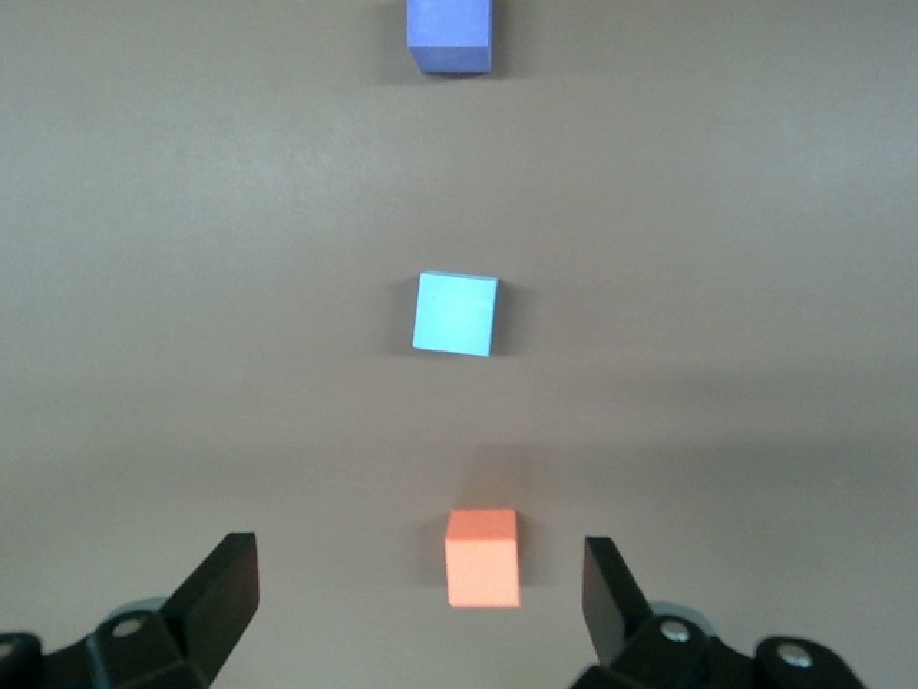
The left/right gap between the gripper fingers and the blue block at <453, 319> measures 0.7 centimeters to the right.
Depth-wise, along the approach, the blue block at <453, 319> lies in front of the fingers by 28.0 centimeters.
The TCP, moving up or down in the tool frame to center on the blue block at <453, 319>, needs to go 4.9 centimeters up.
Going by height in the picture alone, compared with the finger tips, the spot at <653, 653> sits lower.
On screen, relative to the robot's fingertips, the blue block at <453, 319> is higher.
